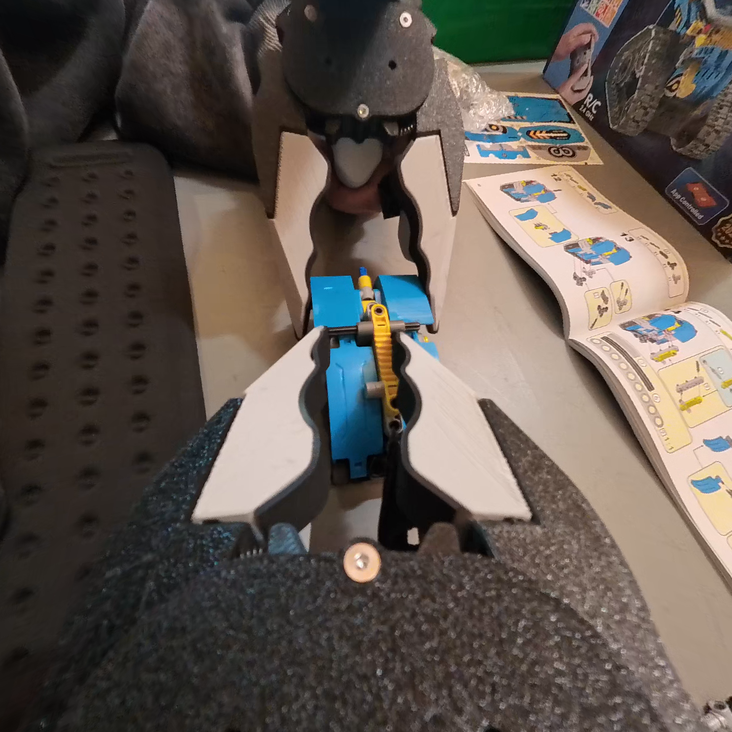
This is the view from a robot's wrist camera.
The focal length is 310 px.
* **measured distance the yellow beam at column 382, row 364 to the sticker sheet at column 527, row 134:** 37 centimeters
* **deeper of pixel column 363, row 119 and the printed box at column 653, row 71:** the printed box at column 653, row 71
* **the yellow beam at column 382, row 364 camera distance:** 14 centimeters
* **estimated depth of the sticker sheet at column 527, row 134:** 34 centimeters
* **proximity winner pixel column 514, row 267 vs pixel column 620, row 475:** pixel column 620, row 475
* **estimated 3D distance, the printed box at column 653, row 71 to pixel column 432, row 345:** 39 centimeters
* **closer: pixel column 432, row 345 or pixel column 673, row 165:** pixel column 432, row 345
